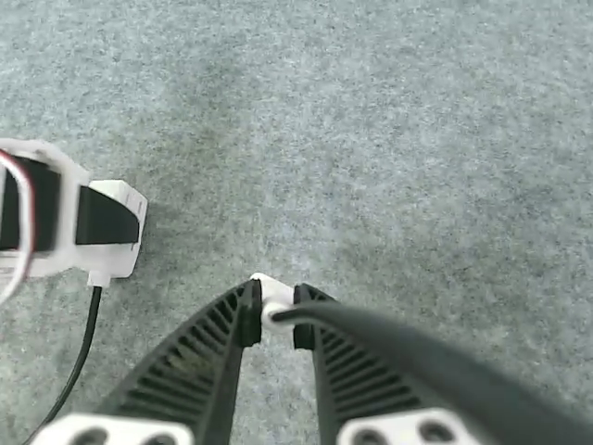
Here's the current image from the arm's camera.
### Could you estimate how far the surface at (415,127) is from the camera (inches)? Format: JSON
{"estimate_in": 10.2}

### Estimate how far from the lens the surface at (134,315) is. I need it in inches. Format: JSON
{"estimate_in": 9.2}

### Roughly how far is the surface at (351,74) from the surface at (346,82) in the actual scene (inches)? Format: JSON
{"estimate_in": 0.3}

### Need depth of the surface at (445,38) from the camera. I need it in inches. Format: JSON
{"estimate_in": 11.0}

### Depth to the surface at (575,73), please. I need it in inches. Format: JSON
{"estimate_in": 10.2}

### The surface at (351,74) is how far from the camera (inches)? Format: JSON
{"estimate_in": 11.0}

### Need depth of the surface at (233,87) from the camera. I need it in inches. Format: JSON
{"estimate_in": 11.2}

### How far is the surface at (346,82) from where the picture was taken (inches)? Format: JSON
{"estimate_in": 10.9}

